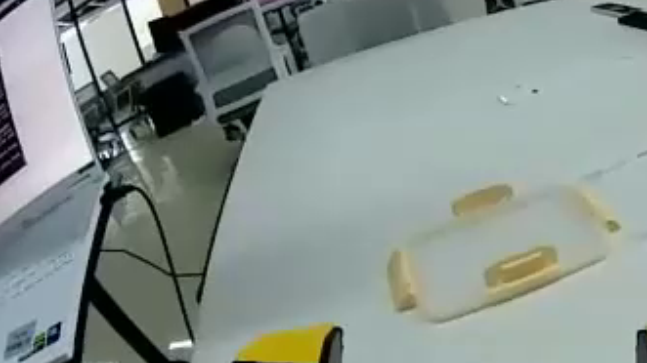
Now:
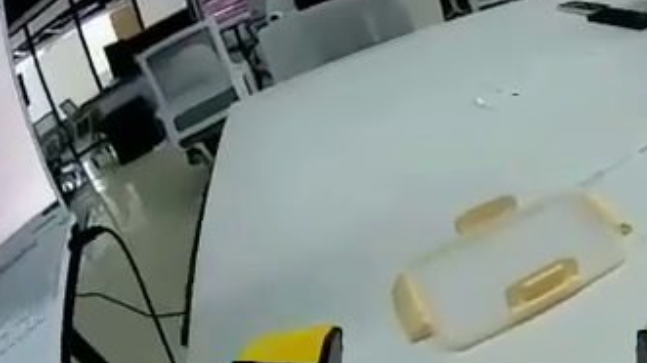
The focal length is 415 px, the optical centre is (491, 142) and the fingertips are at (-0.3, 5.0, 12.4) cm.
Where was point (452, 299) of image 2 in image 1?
[439, 276]
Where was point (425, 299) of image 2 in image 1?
[413, 273]
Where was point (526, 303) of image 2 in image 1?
[505, 285]
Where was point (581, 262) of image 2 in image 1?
[560, 252]
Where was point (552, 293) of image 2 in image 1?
[531, 278]
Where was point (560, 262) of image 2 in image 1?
[539, 250]
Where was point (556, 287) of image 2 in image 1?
[535, 273]
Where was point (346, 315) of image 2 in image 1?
[345, 284]
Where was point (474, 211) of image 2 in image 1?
[472, 196]
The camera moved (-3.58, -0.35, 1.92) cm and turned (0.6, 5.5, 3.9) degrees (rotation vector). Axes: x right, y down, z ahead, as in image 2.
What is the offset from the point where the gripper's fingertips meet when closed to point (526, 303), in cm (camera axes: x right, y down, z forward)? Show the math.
In image 1: (505, 285)
Lens distortion: small
With the camera's turn undone = (505, 285) rotated by (-0.6, -5.5, -3.9) degrees = (475, 290)
Disparity in x = 475 - 526 = -51 px
Pixels from centre = 475 - 491 = -16 px
Depth = (focal length × move right - pixels from centre × move ahead) / disparity = (415 × (-3.58) - (-16) × 1.92) / (-51) = (-1485.7 - (-30.72)) / (-51) = -1454.98 / (-51) = 28.5 cm
Right of the camera ≈ 2.6 cm
Down from the camera ≈ 11.8 cm
From the fingertips = (right, down, depth) - fingertips = (2.6, 11.8, 28.5) - (-0.3, 5.0, 12.4) = (2.9, 6.8, 16.1) cm
Between the fingers? no
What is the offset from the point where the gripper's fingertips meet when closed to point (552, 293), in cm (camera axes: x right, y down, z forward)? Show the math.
In image 1: (531, 278)
Lens distortion: small
With the camera's turn undone = (531, 278) rotated by (-0.6, -5.5, -3.9) degrees = (500, 280)
Disparity in x = 500 - 552 = -52 px
Pixels from centre = 500 - 491 = 9 px
Depth = (focal length × move right - pixels from centre × move ahead) / disparity = (415 × (-3.58) - 9 × 1.92) / (-52) = (-1485.7 - 17.28) / (-52) = -1502.98 / (-52) = 28.9 cm
Right of the camera ≈ 4.5 cm
Down from the camera ≈ 11.2 cm
From the fingertips = (right, down, depth) - fingertips = (4.5, 11.2, 28.9) - (-0.3, 5.0, 12.4) = (4.8, 6.2, 16.5) cm
Between the fingers? no
